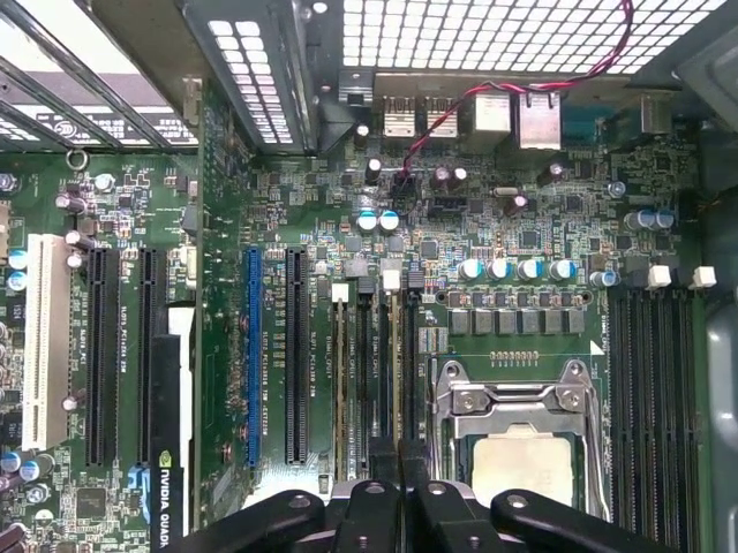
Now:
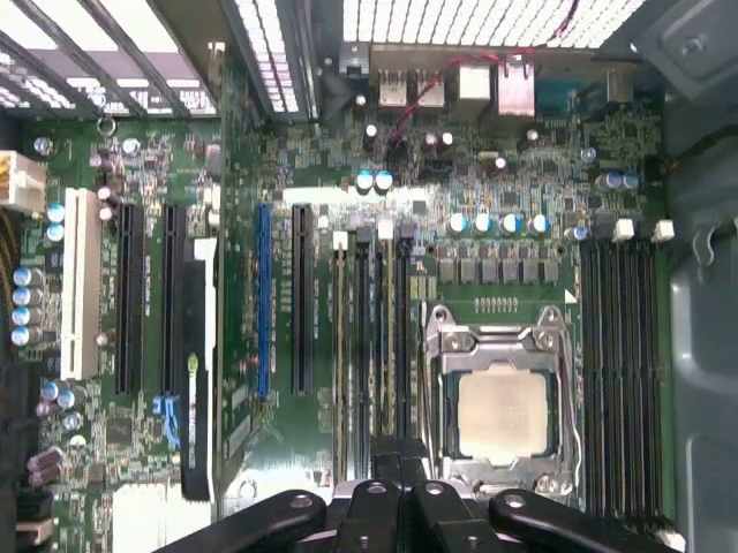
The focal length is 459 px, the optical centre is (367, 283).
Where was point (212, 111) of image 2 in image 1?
[196, 141]
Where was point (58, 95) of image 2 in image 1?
[16, 128]
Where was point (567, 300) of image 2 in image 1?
[594, 352]
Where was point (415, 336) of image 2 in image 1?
[424, 395]
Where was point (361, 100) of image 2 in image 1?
[363, 130]
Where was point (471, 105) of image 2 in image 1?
[487, 137]
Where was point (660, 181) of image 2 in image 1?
[696, 218]
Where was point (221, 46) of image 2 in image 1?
[199, 81]
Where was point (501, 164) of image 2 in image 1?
[520, 202]
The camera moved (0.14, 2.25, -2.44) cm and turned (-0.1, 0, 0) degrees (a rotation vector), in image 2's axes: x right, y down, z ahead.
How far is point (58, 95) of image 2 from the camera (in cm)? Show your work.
Match in image 1: (16, 128)
Lens distortion: small
Without the rotation = (16, 128) rotated by (0.1, 0, 0) degrees = (16, 127)
Disparity in x = 16 − 58 = -42 px
Pixels from centre = 16 − 367 = -351 px
Depth = (focal length × move right − pixels from centre × move ahead) ÷ disparity = (459 × 0.14 − (-351) × (-2.44)) ÷ (-42) = (64.26 − 856.44) ÷ (-42) = -792.18 ÷ (-42) = 18.9 cm
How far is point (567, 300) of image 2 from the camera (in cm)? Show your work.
Match in image 1: (594, 352)
Lens distortion: small
Without the rotation = (594, 352) rotated by (0.1, 0, 0) degrees = (594, 351)
Disparity in y = 351 − 300 = 51 px
Pixels from centre = 351 − 283 = 68 px
Depth = (focal length × move down − pixels from centre × move ahead) ÷ disparity = (459 × 2.25 − 68 × (-2.44)) ÷ 51 = (1032.75 − (-165.92)) ÷ 51 = 1198.67 ÷ 51 = 23.5 cm
